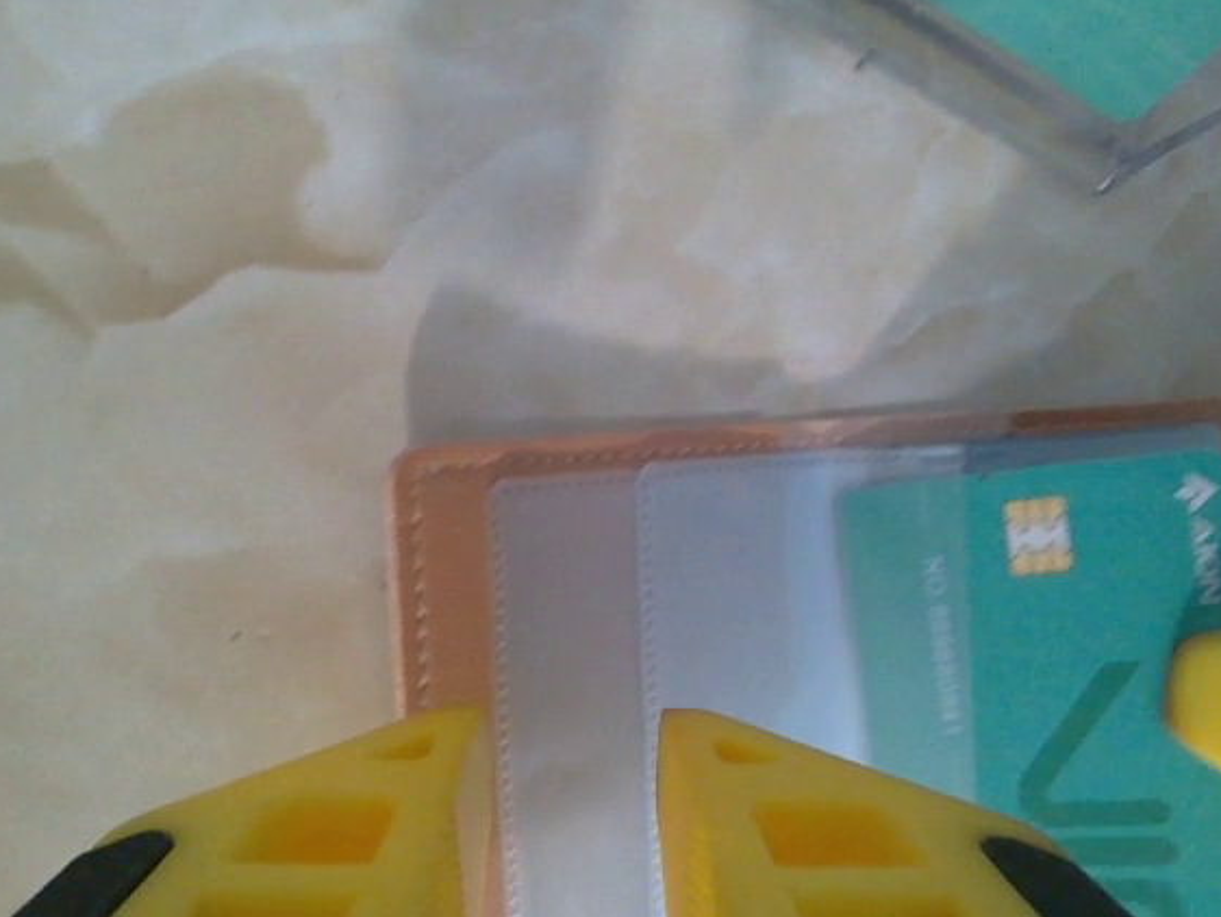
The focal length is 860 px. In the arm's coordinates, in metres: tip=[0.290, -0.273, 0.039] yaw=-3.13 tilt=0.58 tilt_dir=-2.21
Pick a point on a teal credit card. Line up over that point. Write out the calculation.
Teal credit card: at (1028, 598)
Where the gripper would land: (506, 685)
Offset right in the picture ≈ 0.074 m
Offset up in the picture ≈ 0.010 m
Picture right, in the arm's axes = (cos(yaw), sin(yaw)) = (cos(-3.13), sin(-3.13)) = (-1.000, -0.012)
Picture up, in the arm's axes = (-sin(yaw), cos(yaw)) = (0.012, -1.000)
Move = offset right × picture right + offset up × picture up = 0.074 × (-1.000, -0.012) + 0.010 × (0.012, -1.000) = (-0.074, -0.011) m
Target = tip + move = (0.290, -0.273) + (-0.074, -0.011) = (0.216, -0.284) m
Distance to move = √((-0.074)² + (-0.011)²) = 0.075 m
Already lined up (within 0.02 m)? 0.075 ≥ 0.02, so no
